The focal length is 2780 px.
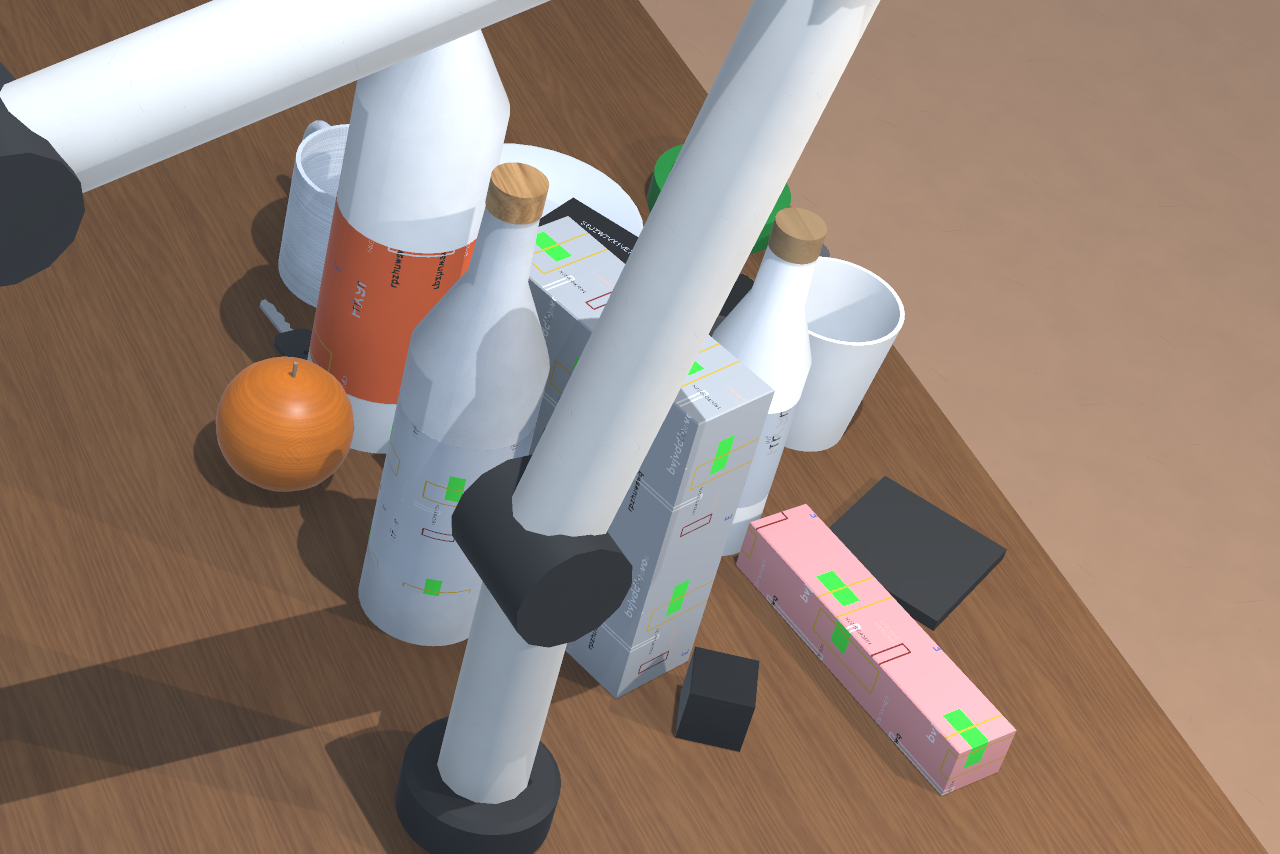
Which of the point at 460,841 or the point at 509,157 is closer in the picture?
the point at 460,841

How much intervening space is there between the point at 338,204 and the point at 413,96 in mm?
102

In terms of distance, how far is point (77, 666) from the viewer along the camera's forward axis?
1.505m

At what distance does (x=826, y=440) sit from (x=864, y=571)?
15.0 centimetres

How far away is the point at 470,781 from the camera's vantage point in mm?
1439

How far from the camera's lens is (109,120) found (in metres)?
1.061

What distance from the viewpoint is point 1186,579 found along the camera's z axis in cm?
290.8

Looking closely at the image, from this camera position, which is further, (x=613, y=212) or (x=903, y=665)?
(x=613, y=212)

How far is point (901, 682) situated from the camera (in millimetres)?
1580

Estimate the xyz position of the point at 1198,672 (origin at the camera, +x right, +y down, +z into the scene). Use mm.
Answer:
(563, 247, 2802)

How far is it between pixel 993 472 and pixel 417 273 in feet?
4.827

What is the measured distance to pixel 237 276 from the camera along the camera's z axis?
5.862 ft

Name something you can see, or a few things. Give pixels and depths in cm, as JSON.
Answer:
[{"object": "block", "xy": [717, 699], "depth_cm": 153.8}, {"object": "bottle", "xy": [404, 217], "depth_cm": 157.3}]

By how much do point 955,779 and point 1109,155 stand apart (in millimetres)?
2053

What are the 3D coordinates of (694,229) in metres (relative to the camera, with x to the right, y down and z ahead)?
(0.024, -0.088, 1.238)

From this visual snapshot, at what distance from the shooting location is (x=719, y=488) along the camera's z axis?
4.928 ft

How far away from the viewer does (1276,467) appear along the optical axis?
3.088 meters

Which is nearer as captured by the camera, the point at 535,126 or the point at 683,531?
the point at 683,531
